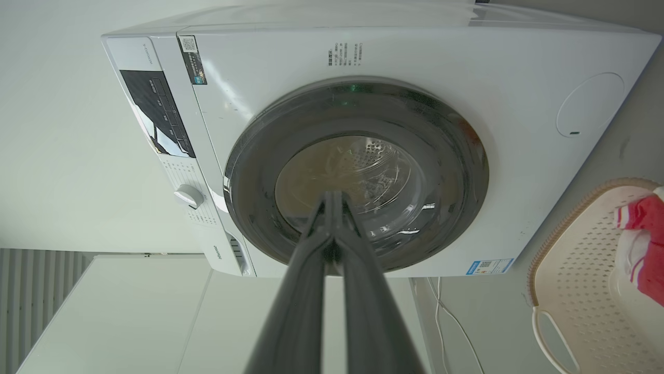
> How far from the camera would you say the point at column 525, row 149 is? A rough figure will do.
I'd say 455 mm.
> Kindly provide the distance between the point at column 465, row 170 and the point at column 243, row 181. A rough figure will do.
382 mm
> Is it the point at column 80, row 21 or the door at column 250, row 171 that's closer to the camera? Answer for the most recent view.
It looks like the door at column 250, row 171 is nearer.
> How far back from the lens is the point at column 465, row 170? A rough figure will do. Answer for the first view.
Looks like 436 mm.
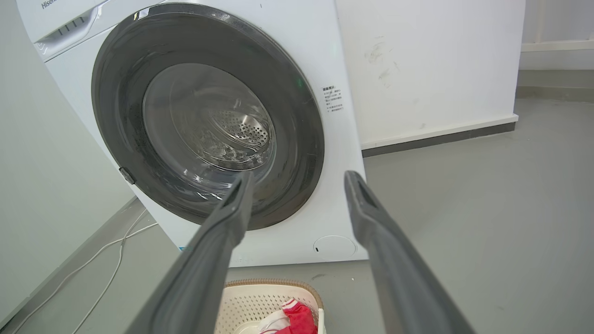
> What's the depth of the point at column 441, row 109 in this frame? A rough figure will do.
Estimated at 947 mm.
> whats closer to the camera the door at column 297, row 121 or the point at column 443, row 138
The door at column 297, row 121 is the nearer one.
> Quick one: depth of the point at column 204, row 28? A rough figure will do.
It's 345 mm away.
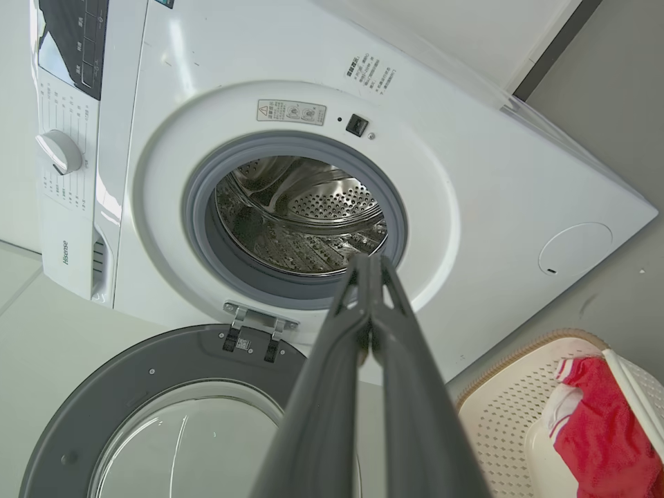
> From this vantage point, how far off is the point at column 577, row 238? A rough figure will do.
It's roughly 483 mm from the lens.
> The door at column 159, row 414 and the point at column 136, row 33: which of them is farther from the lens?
The door at column 159, row 414 is further away.
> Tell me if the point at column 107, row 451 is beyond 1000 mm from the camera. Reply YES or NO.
NO
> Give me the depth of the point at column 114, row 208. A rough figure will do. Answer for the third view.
It's about 514 mm away.
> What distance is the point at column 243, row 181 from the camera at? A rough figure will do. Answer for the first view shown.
Its depth is about 439 mm.
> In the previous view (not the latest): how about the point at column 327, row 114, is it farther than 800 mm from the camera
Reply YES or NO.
NO
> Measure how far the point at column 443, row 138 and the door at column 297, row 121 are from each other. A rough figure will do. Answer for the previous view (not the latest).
roughly 892 mm
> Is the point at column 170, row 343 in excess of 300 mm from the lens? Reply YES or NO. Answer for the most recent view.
YES
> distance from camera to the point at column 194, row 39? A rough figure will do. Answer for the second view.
Approximately 363 mm.
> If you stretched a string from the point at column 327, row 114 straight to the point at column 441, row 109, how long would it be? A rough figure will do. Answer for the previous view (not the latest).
Looks like 772 mm.
